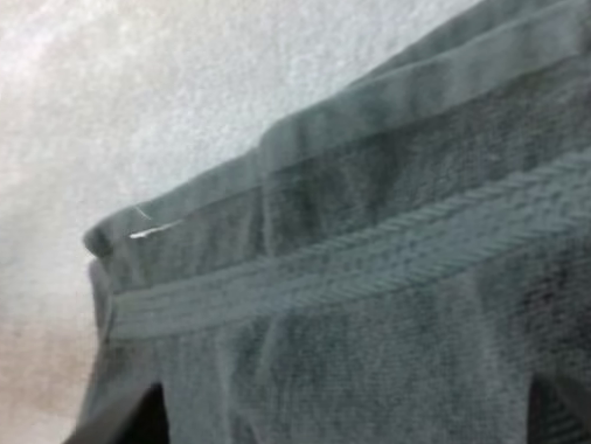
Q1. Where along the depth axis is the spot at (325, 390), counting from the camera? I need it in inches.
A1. 10.3 in

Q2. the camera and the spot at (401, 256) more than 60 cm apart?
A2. No

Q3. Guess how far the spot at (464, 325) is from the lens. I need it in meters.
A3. 0.224 m

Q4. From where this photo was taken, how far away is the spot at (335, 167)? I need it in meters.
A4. 0.268 m

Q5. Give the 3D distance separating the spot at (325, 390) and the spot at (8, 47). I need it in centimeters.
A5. 36.0 cm

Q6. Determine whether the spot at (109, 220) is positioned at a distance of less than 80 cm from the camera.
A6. Yes

